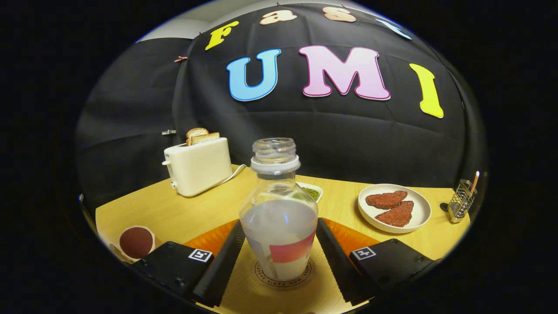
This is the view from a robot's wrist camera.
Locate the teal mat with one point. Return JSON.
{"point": null}
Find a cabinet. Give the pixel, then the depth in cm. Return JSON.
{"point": null, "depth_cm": null}
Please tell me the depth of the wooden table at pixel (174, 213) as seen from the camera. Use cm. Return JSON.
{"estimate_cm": 26.6}
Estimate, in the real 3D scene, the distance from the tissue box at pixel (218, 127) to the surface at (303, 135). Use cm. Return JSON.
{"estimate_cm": null}
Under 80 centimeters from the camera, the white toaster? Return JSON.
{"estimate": true}
